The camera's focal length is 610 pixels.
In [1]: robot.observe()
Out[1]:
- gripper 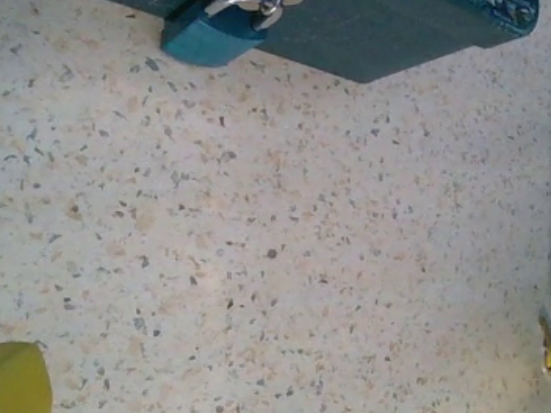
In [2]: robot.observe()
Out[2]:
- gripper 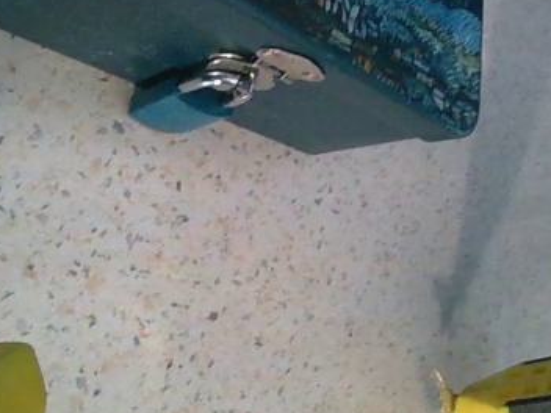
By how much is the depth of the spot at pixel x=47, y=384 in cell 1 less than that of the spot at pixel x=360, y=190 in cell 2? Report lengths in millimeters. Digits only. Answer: 185
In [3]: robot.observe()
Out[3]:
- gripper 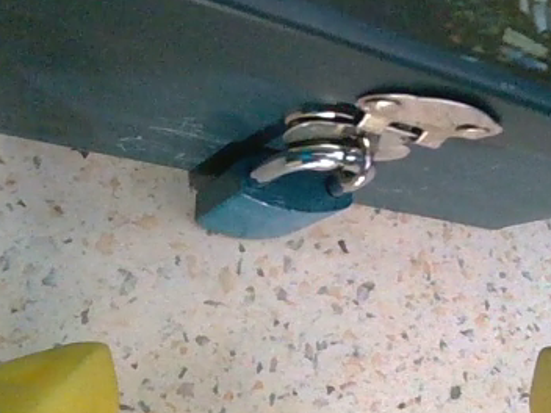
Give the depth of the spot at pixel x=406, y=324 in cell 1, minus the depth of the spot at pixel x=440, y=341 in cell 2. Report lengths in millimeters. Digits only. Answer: -77
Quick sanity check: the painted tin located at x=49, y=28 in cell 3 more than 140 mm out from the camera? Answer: no
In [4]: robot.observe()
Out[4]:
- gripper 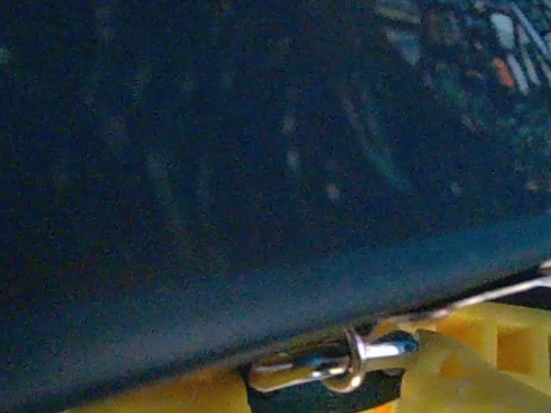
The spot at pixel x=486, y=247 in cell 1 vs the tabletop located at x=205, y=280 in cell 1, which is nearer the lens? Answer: tabletop located at x=205, y=280 in cell 1
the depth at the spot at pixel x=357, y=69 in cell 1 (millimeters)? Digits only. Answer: 228
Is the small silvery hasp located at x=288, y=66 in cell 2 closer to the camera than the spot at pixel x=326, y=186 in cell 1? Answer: yes
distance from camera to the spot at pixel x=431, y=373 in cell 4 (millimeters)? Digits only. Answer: 80
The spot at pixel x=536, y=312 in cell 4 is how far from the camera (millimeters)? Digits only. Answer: 133
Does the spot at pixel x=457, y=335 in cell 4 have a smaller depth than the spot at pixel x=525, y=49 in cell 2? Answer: yes
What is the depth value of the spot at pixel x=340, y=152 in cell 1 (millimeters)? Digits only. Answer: 234
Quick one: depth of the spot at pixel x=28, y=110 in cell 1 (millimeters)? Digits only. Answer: 170
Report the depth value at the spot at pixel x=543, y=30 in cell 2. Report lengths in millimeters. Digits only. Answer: 457
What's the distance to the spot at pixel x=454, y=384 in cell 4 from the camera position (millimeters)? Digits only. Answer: 77
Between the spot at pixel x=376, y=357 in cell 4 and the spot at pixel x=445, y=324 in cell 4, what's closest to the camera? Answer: spot at pixel x=376, y=357 in cell 4
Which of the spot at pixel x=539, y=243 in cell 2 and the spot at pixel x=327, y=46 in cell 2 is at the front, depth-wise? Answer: spot at pixel x=327, y=46 in cell 2
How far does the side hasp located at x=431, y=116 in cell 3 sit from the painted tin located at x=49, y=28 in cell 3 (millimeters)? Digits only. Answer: 51
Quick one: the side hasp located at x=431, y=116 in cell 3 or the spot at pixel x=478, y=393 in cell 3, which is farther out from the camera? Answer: spot at pixel x=478, y=393 in cell 3
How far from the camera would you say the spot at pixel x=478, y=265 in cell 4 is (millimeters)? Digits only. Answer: 61
